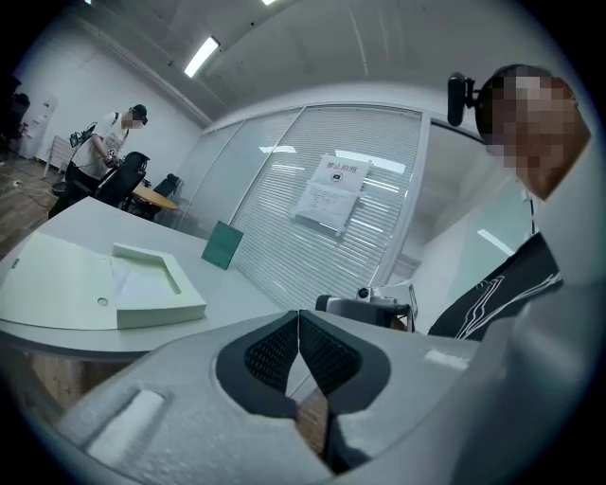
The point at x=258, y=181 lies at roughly 111.9 centimeters from the camera.
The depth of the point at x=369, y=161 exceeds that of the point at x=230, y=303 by 22.8 centimeters.
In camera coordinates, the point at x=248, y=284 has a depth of 79.6 centimeters.
